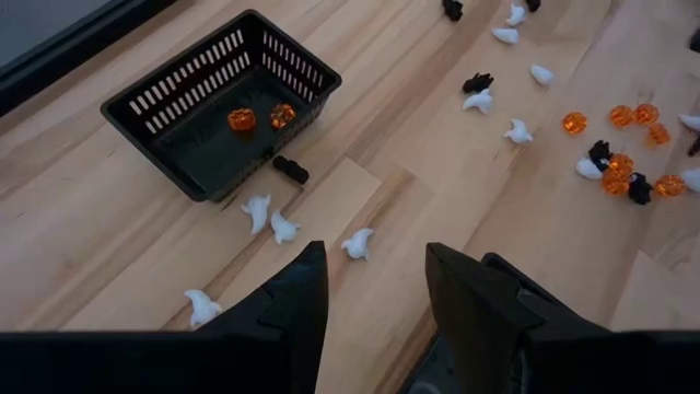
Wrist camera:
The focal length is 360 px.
### Should I advise someone starting from the orange rounded decoration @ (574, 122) to search to the left in the image for the white ghost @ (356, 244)?
yes

### If the gripper sweeps from the far left of the camera view to the far right, does it pass the orange rounded decoration after or before passing its current position?
after

